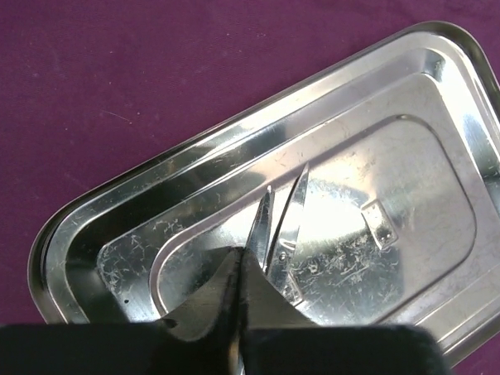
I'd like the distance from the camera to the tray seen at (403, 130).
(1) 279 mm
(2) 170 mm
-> (2)
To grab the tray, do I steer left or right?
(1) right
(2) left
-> (1)
